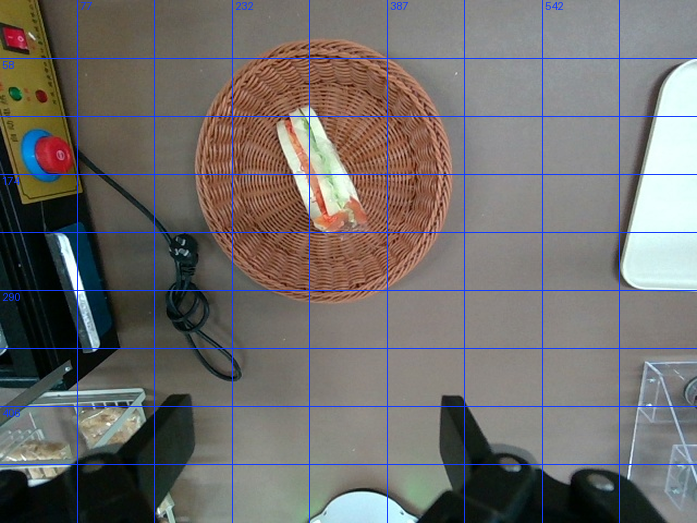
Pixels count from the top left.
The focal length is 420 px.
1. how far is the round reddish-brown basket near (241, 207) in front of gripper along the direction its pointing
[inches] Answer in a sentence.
To be level with the round reddish-brown basket near (241, 207), the gripper must still advance 15.1 inches.
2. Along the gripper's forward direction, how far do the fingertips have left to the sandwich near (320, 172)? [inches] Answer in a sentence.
The along-axis distance from the fingertips to the sandwich near (320, 172) works out to 11.7 inches.
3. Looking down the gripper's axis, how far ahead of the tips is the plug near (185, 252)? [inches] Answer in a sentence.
Depth-wise, along the approach, the plug near (185, 252) lies in front of the fingers by 15.3 inches.
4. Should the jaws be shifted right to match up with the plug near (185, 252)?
no
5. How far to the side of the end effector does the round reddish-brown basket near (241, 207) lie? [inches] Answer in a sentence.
The left/right displacement of the round reddish-brown basket near (241, 207) relative to the tool tip is 4.9 inches left.
